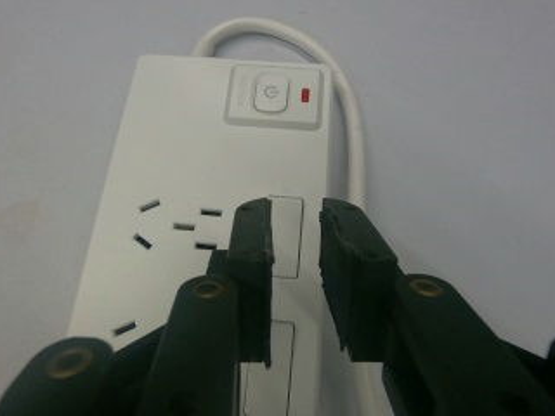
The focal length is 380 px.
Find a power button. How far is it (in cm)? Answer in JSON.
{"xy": [273, 82], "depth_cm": 15.3}
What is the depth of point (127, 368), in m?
0.060
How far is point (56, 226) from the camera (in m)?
0.166
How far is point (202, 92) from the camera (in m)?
0.156
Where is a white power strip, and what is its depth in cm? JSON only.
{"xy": [224, 141], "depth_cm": 14.8}
